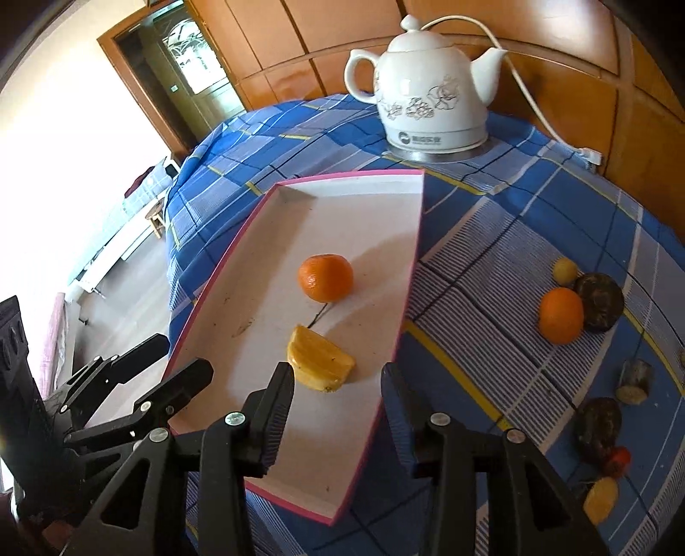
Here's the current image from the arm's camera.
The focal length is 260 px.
If a card slides sideways across the lens and the white electric kettle is still visible after the yellow fruit @ (322,365) is hidden, which side did the card come from, right or left?
(a) right (b) left
b
In standard pixel coordinates, does the yellow fruit @ (322,365) have a smaller x-coordinate than the white electric kettle?
(a) no (b) yes
b
